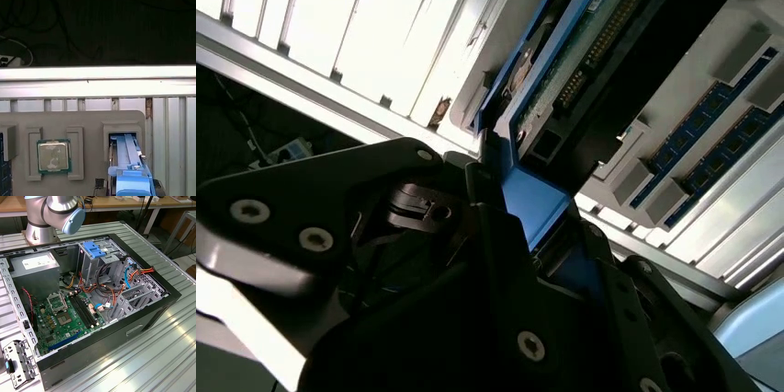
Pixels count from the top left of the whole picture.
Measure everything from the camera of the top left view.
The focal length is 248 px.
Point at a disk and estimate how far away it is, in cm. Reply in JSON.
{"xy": [127, 157], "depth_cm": 18.4}
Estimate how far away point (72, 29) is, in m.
1.121
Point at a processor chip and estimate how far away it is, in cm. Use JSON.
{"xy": [54, 157], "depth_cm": 27.2}
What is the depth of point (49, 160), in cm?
27.2
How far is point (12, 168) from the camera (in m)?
0.283
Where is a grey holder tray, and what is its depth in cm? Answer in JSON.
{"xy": [41, 122], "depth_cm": 28.2}
